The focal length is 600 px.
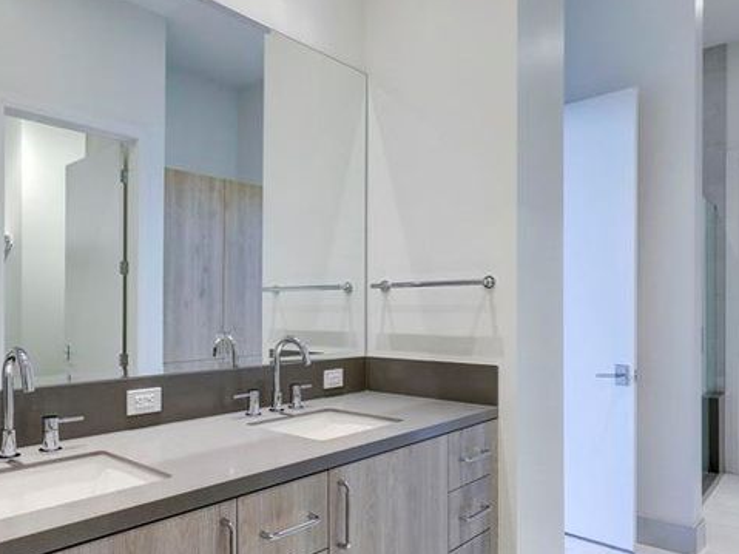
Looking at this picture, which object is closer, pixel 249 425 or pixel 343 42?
pixel 249 425

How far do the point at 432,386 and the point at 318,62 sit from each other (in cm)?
131

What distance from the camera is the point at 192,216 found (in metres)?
1.95

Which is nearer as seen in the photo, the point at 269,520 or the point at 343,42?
the point at 269,520

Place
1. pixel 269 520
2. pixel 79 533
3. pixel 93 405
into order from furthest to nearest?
1. pixel 93 405
2. pixel 269 520
3. pixel 79 533

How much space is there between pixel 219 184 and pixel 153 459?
108 centimetres

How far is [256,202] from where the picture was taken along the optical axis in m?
2.23

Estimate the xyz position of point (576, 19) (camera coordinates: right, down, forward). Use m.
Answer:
(1.05, -1.35, 3.61)

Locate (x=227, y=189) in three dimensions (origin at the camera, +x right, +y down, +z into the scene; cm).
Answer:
(-51, -30, 210)

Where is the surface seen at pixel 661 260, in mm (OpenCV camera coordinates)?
(1385, -63, 3276)

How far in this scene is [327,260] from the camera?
8.16 ft

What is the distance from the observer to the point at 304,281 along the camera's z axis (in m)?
2.40

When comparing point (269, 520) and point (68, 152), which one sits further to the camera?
point (68, 152)

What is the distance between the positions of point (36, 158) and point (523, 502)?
74.5 inches

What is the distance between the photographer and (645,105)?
3.37 metres

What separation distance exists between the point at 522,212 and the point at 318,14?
3.51ft

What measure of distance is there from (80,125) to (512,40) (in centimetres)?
145

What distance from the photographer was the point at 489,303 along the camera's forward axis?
7.26ft

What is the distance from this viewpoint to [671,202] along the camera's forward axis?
10.7ft

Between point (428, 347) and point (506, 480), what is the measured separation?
0.55m

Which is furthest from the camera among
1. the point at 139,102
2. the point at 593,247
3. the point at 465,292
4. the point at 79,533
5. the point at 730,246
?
the point at 730,246

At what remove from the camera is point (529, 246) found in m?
2.26

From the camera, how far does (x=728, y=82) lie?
4911mm
